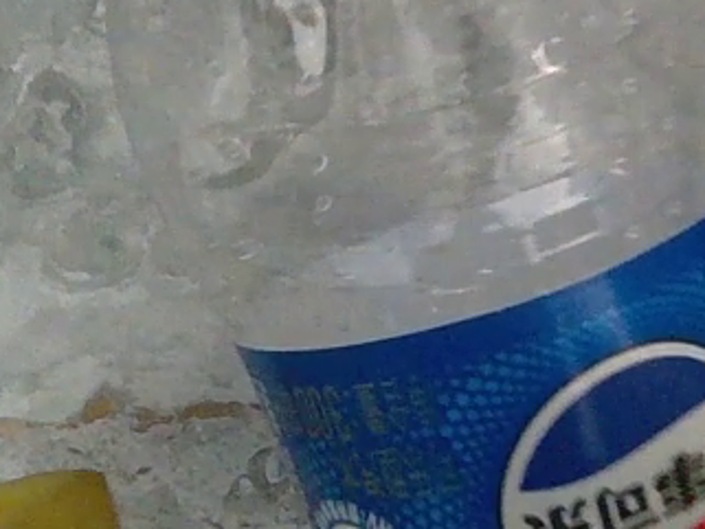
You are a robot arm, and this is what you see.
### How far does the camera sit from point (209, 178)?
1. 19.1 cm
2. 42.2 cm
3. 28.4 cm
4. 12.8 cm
4

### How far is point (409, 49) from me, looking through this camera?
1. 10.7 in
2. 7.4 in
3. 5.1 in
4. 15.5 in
3

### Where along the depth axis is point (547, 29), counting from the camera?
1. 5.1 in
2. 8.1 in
1

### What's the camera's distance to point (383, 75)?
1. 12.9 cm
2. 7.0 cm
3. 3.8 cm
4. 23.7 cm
1

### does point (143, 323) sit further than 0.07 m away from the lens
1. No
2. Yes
2

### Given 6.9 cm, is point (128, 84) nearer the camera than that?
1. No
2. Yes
1

